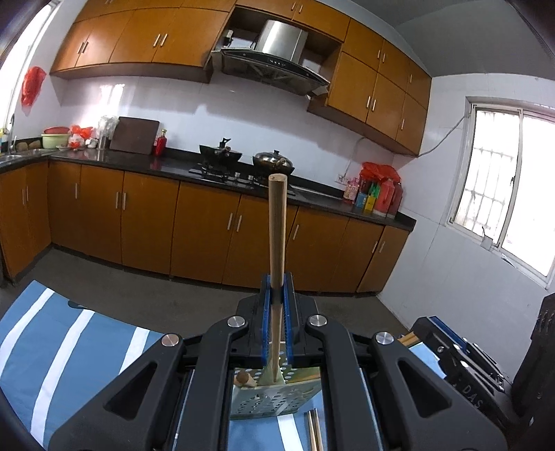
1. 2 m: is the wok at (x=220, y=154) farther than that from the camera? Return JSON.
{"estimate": false}
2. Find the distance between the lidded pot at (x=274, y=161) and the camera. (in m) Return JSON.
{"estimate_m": 1.42}
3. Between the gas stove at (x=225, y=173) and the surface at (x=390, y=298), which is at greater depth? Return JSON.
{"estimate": "surface at (x=390, y=298)"}
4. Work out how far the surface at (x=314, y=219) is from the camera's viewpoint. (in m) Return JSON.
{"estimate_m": 1.44}
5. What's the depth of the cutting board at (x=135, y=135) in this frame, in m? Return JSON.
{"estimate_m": 1.36}
